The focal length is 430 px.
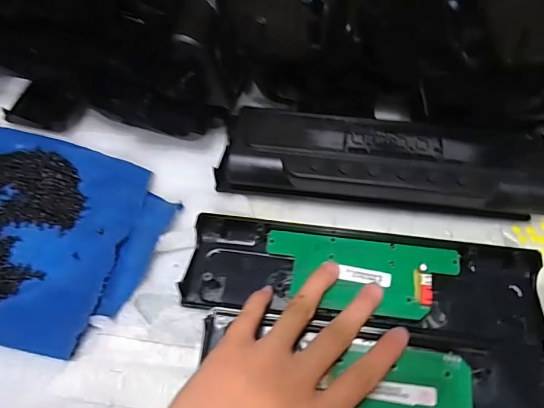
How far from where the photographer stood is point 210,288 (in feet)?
1.013

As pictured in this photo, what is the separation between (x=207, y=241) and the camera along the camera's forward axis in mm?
321

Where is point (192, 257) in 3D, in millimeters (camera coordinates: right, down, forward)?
(-59, 40, 322)

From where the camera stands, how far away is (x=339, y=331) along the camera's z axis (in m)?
0.260

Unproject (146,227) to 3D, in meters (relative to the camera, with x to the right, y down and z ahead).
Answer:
(-0.097, 0.018, 0.338)

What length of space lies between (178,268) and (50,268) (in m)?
0.093

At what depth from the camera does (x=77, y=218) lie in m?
0.345

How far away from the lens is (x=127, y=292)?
1.031ft

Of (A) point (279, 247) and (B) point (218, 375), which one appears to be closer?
(B) point (218, 375)

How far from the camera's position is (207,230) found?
1.063ft

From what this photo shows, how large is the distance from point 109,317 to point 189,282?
0.059 meters

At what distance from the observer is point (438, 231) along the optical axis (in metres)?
0.322

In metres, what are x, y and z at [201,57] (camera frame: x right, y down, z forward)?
(-0.049, -0.103, 0.303)

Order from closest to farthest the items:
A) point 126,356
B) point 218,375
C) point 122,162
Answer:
1. point 218,375
2. point 126,356
3. point 122,162

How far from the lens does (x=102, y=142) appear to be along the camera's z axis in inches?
14.88

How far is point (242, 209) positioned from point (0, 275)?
0.181m

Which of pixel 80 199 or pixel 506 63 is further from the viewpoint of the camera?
pixel 80 199

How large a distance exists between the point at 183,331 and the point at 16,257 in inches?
5.62

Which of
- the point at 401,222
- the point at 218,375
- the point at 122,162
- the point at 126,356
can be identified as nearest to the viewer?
the point at 218,375

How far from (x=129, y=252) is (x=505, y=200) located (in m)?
0.283

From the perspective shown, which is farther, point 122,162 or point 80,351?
point 122,162

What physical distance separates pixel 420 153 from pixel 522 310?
0.133 metres

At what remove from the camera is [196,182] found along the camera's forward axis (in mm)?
353
